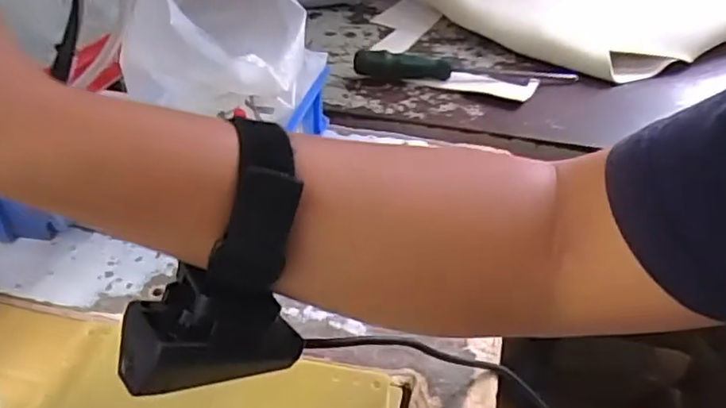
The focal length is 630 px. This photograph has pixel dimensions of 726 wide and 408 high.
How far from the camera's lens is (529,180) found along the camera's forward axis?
0.939ft

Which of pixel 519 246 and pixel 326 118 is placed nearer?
pixel 519 246

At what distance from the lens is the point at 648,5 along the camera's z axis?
0.93 metres

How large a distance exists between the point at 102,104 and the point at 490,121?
0.50 metres

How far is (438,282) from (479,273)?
18 mm

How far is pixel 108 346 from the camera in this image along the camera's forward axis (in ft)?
1.27

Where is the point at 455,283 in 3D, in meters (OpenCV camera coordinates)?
(0.038, 0.033, 0.260)

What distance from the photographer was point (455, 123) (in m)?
0.66

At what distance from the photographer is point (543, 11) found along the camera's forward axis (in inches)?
35.32

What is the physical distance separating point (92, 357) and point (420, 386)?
0.667 feet

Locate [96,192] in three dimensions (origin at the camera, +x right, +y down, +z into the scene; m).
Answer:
(-0.090, -0.004, 0.213)

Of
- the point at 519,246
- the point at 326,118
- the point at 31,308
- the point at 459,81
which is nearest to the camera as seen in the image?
the point at 519,246

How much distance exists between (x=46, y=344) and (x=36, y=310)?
0.03m

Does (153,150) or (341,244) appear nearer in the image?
(153,150)

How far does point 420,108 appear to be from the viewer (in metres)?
0.68

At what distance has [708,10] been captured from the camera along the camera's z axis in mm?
933

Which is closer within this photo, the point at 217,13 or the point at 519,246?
the point at 519,246

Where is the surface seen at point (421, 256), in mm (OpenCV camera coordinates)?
(24, 21, 254)

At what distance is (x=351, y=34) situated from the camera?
2.666 ft

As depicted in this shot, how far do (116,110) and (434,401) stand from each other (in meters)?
0.27

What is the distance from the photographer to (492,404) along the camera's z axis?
40.6cm

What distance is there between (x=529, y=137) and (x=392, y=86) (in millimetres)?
167

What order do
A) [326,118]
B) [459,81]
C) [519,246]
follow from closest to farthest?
[519,246] → [326,118] → [459,81]
